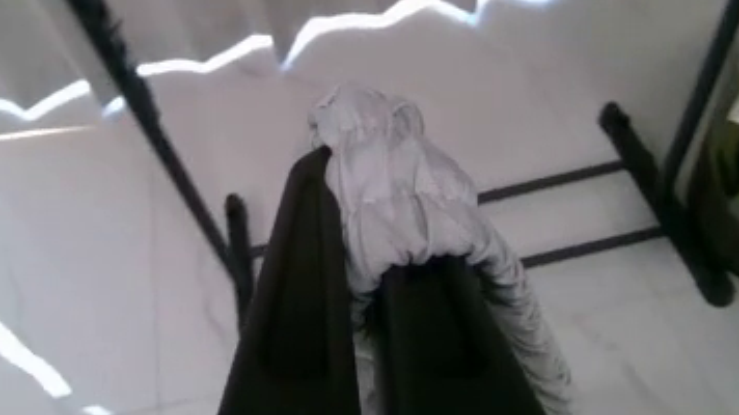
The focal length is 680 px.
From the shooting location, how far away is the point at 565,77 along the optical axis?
1.373 metres

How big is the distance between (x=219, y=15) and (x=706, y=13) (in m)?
1.008

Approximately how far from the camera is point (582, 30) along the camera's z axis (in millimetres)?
1444

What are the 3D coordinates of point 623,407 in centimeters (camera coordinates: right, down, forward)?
(35.8, 28.5, 100.9)

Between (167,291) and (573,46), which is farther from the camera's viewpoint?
(573,46)

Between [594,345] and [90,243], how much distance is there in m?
0.905

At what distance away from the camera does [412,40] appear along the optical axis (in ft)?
4.826

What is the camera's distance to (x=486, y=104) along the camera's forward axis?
1.353 meters

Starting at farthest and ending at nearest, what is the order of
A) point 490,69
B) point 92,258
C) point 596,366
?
1. point 490,69
2. point 92,258
3. point 596,366

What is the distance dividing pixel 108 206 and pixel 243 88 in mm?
387

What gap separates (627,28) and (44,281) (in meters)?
1.270

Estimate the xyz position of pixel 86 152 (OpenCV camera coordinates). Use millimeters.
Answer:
(-608, -117, 1378)

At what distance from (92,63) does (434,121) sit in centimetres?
74.1

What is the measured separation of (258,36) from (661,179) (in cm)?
84.8

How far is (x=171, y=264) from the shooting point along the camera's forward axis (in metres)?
1.206

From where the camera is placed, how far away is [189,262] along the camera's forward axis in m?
1.206

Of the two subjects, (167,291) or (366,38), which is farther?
(366,38)

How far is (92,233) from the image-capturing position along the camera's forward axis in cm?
126.1

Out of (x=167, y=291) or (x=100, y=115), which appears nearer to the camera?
(x=167, y=291)

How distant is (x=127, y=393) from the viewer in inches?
42.29

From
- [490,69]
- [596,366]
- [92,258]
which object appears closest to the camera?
[596,366]

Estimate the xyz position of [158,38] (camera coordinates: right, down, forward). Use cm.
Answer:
(-46.5, -37.4, 142.8)

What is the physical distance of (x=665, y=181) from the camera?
1127mm
